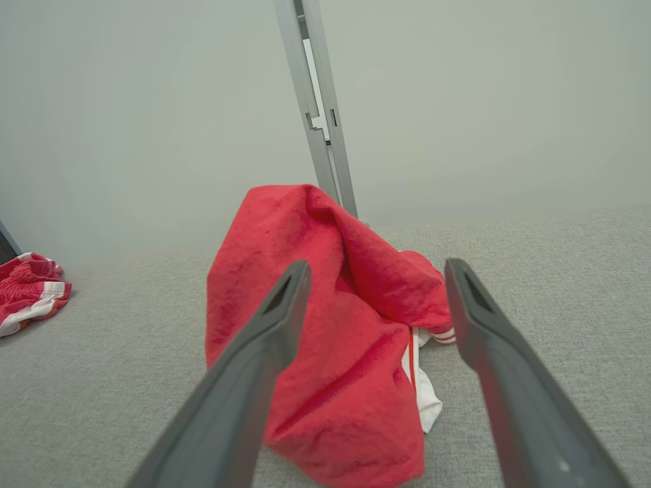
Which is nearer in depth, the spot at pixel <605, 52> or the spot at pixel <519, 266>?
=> spot at pixel <519, 266>
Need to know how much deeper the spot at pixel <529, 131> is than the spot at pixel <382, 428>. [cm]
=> 46.9
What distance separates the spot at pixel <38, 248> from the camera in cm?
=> 106.6
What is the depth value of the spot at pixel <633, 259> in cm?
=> 28.4
